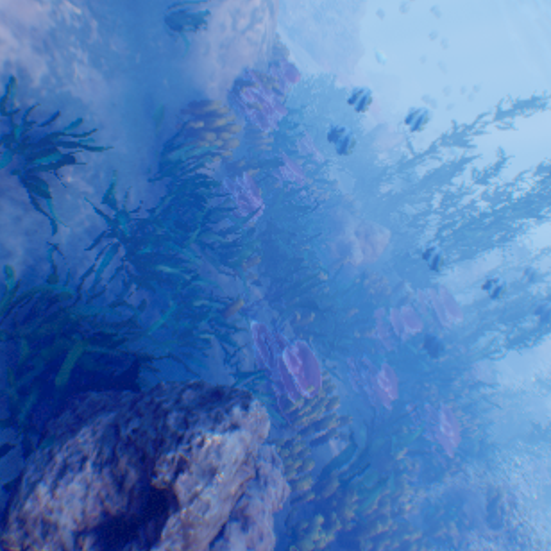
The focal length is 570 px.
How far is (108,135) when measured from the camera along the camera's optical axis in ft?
27.7

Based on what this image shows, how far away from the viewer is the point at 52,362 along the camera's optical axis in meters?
6.13

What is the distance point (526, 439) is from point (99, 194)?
15373 millimetres

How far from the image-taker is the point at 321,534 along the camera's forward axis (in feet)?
28.8

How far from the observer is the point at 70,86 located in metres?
7.82

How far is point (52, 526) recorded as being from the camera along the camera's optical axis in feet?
16.4

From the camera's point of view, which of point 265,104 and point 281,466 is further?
point 265,104

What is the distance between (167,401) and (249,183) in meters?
6.48

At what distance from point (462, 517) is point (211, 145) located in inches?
385

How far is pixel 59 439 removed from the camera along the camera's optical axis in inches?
209

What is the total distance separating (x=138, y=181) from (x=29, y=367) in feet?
12.1

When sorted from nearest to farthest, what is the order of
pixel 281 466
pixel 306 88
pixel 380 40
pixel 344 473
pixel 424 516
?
pixel 281 466 < pixel 344 473 < pixel 424 516 < pixel 306 88 < pixel 380 40

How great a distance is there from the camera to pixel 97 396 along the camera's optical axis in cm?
579

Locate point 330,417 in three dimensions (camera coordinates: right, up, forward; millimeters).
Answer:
(984, -2438, 10511)

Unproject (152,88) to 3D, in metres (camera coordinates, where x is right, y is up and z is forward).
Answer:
(-2.10, 3.25, 9.58)

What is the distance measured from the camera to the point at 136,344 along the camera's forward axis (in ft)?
26.0

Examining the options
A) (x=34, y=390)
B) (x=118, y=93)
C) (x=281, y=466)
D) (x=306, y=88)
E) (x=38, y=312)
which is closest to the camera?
(x=34, y=390)

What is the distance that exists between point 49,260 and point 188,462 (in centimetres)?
332

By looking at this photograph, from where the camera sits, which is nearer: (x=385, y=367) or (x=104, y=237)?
(x=104, y=237)

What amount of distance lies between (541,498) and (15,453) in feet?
67.7

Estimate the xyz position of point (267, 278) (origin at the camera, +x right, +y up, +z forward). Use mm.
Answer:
(-155, 22, 12028)

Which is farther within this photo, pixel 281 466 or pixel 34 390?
pixel 281 466

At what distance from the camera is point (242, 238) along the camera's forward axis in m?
10.6
